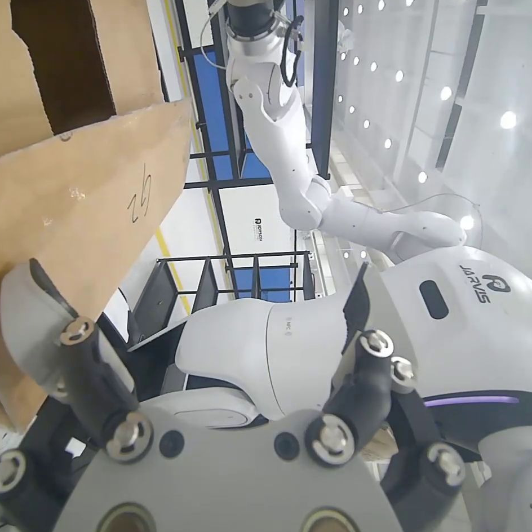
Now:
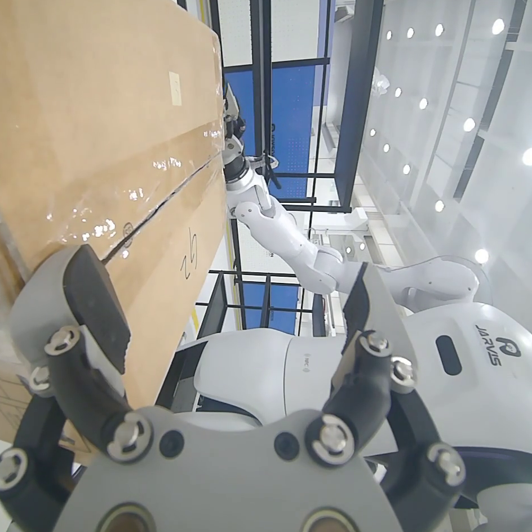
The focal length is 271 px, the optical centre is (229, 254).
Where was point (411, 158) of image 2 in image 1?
[392, 131]
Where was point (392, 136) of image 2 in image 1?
[371, 112]
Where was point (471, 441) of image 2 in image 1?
[466, 386]
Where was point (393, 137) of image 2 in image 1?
[372, 113]
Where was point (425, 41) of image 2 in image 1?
[397, 12]
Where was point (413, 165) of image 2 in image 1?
[394, 139]
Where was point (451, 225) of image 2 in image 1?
[435, 195]
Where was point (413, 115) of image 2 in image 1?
[390, 88]
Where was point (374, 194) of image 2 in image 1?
[358, 171]
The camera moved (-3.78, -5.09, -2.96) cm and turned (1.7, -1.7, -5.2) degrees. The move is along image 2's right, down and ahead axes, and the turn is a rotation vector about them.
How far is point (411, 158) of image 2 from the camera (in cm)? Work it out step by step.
Match in image 1: (392, 131)
Lens distortion: too large to triangulate
Depth ≈ 495.6 cm
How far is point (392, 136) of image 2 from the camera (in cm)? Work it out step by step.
Match in image 1: (371, 112)
Lens distortion: small
Corrected for the turn = (371, 112) rotated by (-1.7, 1.7, 5.2) degrees = (391, 134)
Parallax in y = 134 − 136 = -2 px, too small to triangulate
Depth ≈ 524.7 cm
